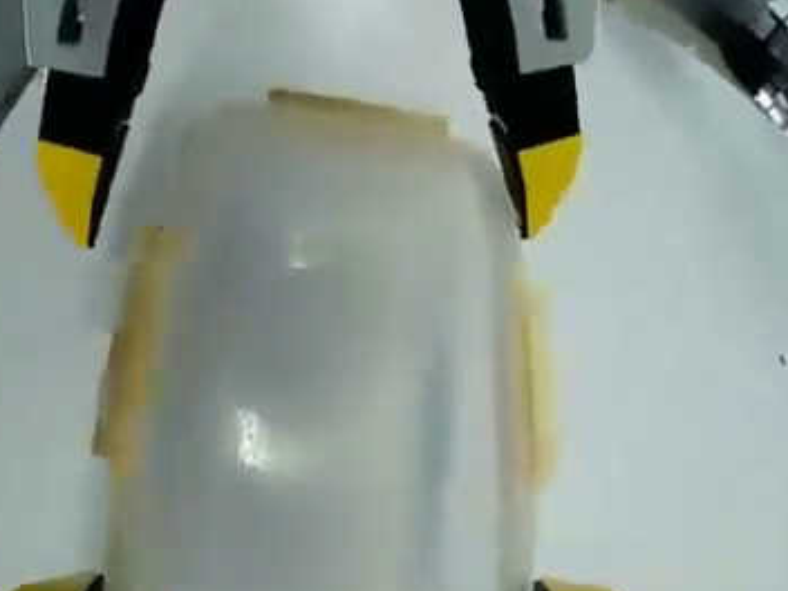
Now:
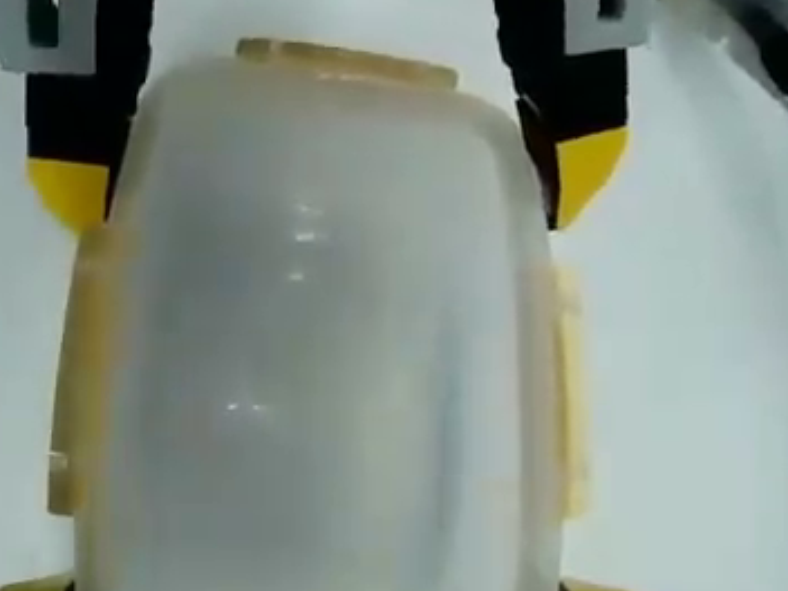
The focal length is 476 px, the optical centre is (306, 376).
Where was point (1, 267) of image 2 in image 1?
hidden
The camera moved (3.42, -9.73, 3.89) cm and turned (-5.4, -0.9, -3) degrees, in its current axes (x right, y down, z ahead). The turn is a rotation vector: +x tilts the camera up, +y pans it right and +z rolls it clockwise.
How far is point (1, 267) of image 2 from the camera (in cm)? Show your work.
In image 1: hidden, so can't triangulate
Depth ≈ 15.9 cm
